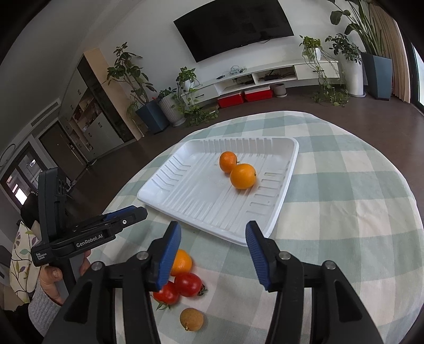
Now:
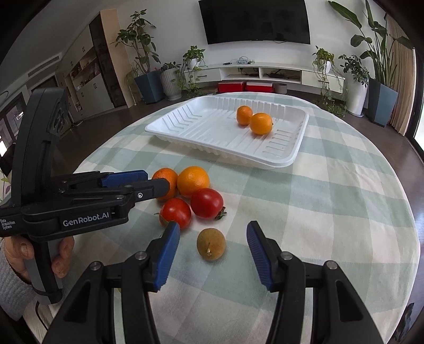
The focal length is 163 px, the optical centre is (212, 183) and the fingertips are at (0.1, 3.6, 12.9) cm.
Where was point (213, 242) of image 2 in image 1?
[189, 322]
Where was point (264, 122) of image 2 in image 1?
[245, 175]
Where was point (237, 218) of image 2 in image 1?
[216, 295]
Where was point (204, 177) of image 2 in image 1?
[186, 259]
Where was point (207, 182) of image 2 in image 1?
[188, 263]
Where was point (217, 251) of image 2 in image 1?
[194, 327]
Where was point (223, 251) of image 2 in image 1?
[201, 325]
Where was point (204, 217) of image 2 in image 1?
[187, 295]
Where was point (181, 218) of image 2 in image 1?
[169, 297]
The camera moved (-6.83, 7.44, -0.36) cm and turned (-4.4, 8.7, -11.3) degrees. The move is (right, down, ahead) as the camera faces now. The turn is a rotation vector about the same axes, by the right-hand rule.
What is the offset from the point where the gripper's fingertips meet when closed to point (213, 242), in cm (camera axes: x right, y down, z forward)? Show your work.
Match in image 1: (189, 322)
Lens distortion: too large to triangulate
Estimated depth ≈ 12.5 cm
Right of the camera ≈ 0.1 cm
Down from the camera ≈ 4.7 cm
Offset = (right, down, depth) - fingertips = (0.1, 4.7, 12.5) - (0.1, 3.6, 12.9) = (0.0, 1.1, -0.4) cm
Would closing now pinch that exact spot? yes
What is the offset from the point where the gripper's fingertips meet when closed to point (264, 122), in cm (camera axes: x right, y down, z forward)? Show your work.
Match in image 1: (245, 175)
Lens distortion: too large to triangulate
Estimated depth ≈ 23.8 cm
Right of the camera ≈ 8.3 cm
Down from the camera ≈ -9.9 cm
Offset = (right, down, depth) - fingertips = (8.3, -9.9, 23.8) - (0.1, 3.6, 12.9) = (8.2, -13.5, 10.9) cm
Would closing now pinch that exact spot? no
